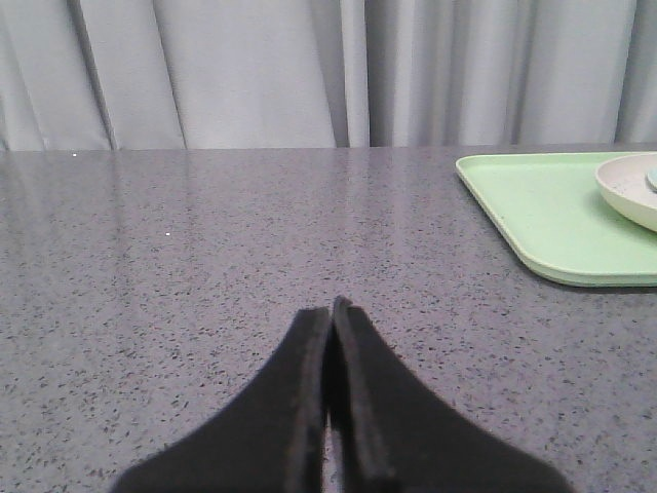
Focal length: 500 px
Determine whether point x=261, y=152 is located at a distance greater than 40 cm from the camera.
a. Yes
b. No
a. Yes
Which of point x=280, y=302 and point x=66, y=126 is at the greater distance from the camera?
a. point x=66, y=126
b. point x=280, y=302
a. point x=66, y=126
Kindly provide the distance between point x=575, y=423 and point x=86, y=110.
a. 129.8 cm
b. 30.1 cm
c. 62.5 cm
c. 62.5 cm
distance camera point x=575, y=423
a. 68.5 cm
b. 20.6 cm
c. 30.8 cm
d. 45.9 cm
b. 20.6 cm
Say which is nearer to the lens: point x=86, y=110 or point x=257, y=412.
a. point x=86, y=110
b. point x=257, y=412
b. point x=257, y=412
From where this photo was taken, how far away is point x=454, y=19?
a. 100.0 cm
b. 60.0 cm
b. 60.0 cm
Estimate the true distance between point x=66, y=126 and point x=280, y=302.
a. 70.7 cm
b. 48.5 cm
c. 103.1 cm
b. 48.5 cm
